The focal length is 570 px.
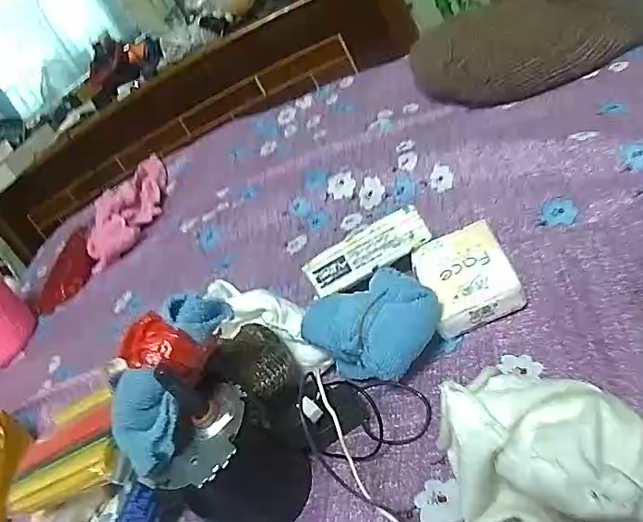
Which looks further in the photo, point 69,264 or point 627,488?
point 69,264

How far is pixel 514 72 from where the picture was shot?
0.450 meters

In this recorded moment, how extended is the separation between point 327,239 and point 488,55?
21.8cm

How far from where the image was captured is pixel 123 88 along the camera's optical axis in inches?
50.21

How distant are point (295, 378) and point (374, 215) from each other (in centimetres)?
16.2

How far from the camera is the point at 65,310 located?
1.908ft

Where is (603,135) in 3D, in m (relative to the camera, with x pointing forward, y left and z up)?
(0.340, -0.179, 0.092)

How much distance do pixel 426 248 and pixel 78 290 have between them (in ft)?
1.431

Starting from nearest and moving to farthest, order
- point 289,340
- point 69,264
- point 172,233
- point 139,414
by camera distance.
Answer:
point 139,414 < point 289,340 < point 172,233 < point 69,264

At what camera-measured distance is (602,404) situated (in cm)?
16.1

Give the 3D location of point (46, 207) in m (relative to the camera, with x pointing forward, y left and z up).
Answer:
(1.431, 0.746, 0.180)

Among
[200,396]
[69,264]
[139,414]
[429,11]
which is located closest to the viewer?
[139,414]

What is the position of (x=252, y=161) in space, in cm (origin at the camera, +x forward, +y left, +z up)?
(61.8, 7.7, 11.0)

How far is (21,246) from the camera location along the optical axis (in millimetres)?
1517

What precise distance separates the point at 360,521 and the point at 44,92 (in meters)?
1.606

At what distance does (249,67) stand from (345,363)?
1053 mm

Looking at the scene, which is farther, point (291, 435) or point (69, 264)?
point (69, 264)

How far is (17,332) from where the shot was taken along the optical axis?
0.574 metres

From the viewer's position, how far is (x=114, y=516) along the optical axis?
239 mm

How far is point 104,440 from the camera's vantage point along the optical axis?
0.249 meters

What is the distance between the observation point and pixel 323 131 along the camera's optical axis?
1.991ft

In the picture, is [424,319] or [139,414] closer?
[139,414]

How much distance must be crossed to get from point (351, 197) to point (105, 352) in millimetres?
235
